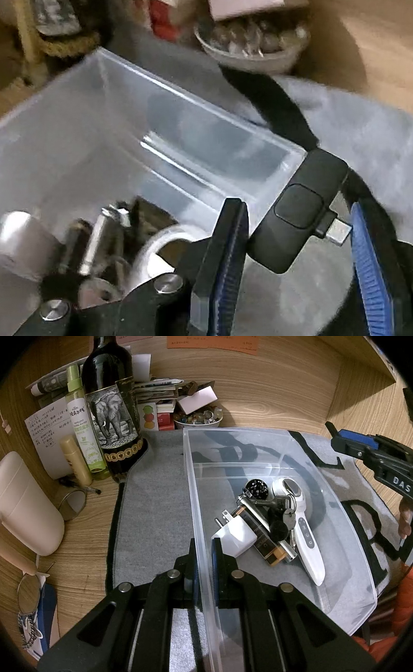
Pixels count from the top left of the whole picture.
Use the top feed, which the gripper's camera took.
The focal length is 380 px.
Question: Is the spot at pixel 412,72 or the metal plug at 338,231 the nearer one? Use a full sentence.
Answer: Between the spot at pixel 412,72 and the metal plug at 338,231, the one more in the foreground is the metal plug at 338,231.

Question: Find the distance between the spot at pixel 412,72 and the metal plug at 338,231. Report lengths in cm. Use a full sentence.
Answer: The distance of the spot at pixel 412,72 from the metal plug at 338,231 is about 28.4cm.

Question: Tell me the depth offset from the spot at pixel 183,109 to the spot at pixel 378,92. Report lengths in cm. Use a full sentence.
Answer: In this image, the spot at pixel 378,92 is behind the spot at pixel 183,109 by roughly 13.3cm.

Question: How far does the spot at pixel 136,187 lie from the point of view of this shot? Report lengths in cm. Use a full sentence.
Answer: The spot at pixel 136,187 lies at roughly 27.5cm from the camera.

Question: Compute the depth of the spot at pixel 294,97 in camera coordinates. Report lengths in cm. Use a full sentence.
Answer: The distance between the camera and the spot at pixel 294,97 comes out to 32.2cm.

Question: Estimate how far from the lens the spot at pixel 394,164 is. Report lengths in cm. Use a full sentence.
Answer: Seen from the camera, the spot at pixel 394,164 lies at a depth of 27.6cm.

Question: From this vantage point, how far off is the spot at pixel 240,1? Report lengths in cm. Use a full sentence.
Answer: The depth of the spot at pixel 240,1 is 31.2cm.

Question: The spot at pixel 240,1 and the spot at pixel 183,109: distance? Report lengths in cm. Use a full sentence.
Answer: The distance from the spot at pixel 240,1 to the spot at pixel 183,109 is 14.2cm.

